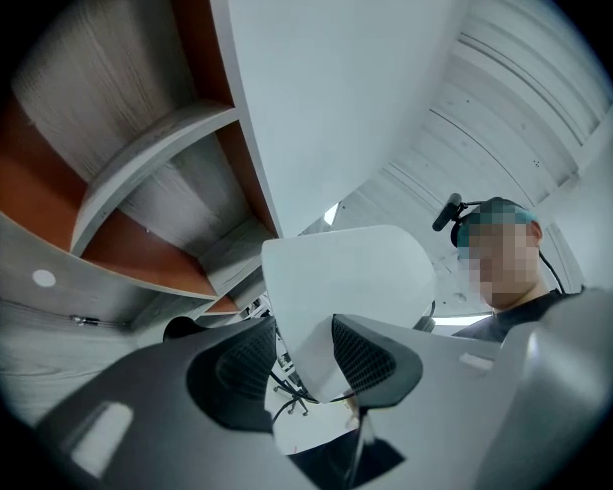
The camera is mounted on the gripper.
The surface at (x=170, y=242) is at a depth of 271 millimetres.
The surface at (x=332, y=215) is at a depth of 2406 millimetres.
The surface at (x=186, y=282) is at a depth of 233 millimetres.
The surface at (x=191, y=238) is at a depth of 313 millimetres.
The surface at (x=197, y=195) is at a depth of 260 millimetres.
